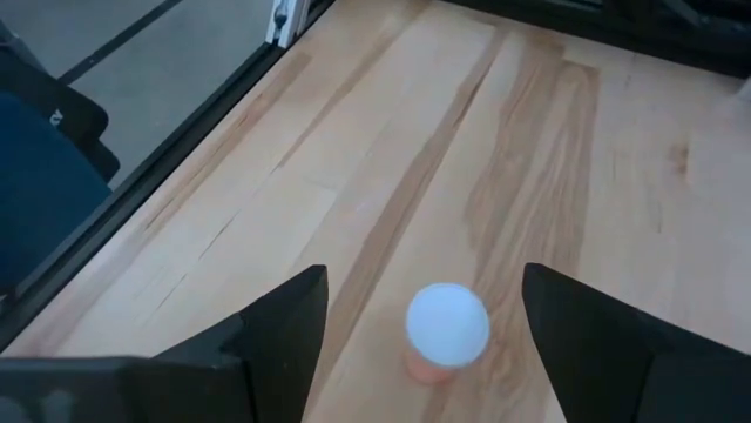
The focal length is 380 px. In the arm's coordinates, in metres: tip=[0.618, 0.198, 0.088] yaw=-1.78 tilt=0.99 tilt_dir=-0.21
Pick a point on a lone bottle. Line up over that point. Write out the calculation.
Lone bottle: pixel (447, 329)
Spot straight below the gripper: (410, 301)
Offset right in the image ≈ 0.011 m
Offset up in the image ≈ -0.010 m
Image right, in the arm's axes = (cos(yaw), sin(yaw)) = (cos(-1.78), sin(-1.78)) = (-0.208, -0.978)
Image up, in the arm's axes = (-sin(yaw), cos(yaw)) = (0.978, -0.208)
Move = offset right × image right + offset up × image up = 0.011 × (-0.208, -0.978) + (-0.010) × (0.978, -0.208) = (-0.012, -0.009) m
New position = tip + move = (0.618, 0.198) + (-0.012, -0.009) = (0.606, 0.189) m
Length of the move = √((-0.012)² + (-0.009)²) = 0.015 m
Lined up already (within 0.02 m)? 0.015 < 0.02, so yes
